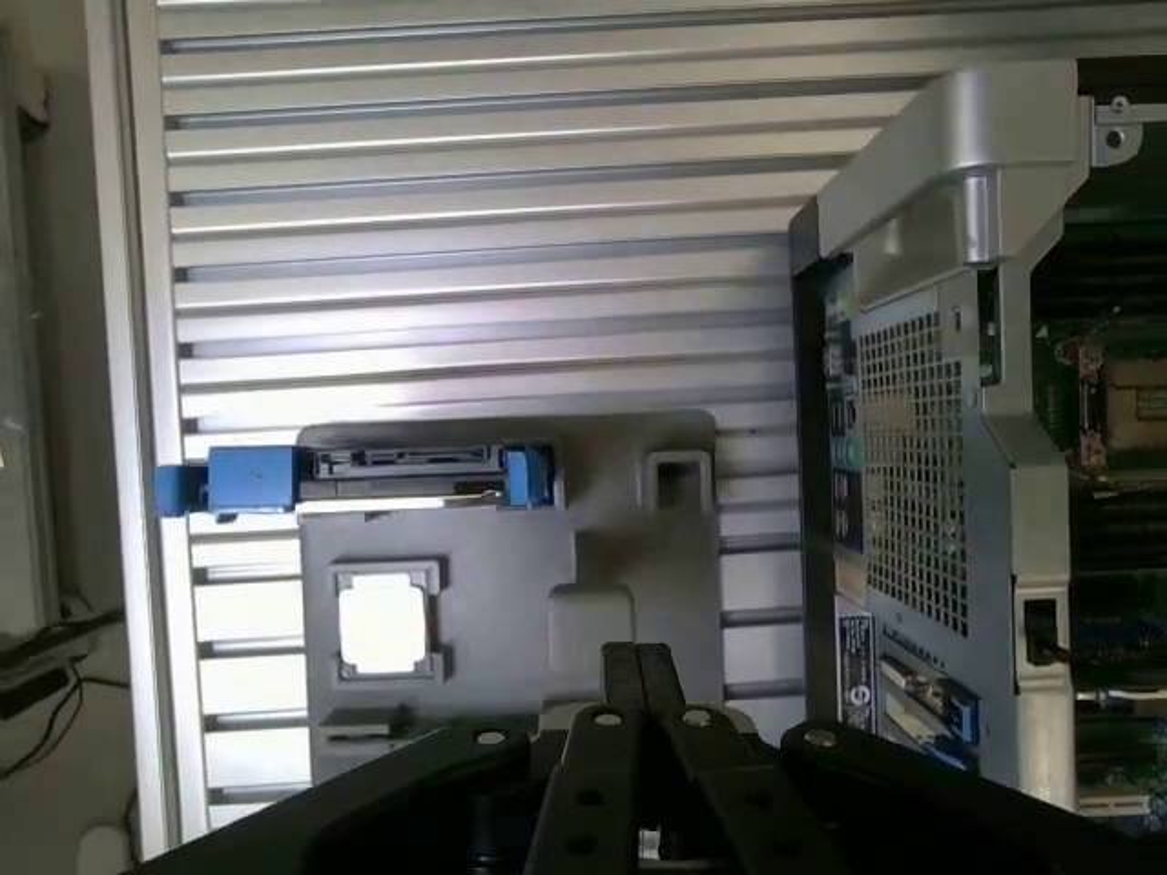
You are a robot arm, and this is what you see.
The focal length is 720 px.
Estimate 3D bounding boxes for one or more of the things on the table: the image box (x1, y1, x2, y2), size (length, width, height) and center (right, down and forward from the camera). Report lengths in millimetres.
1. silver computer case: [791, 62, 1100, 809], [212, 52, 166], [122, -1, 290] mm

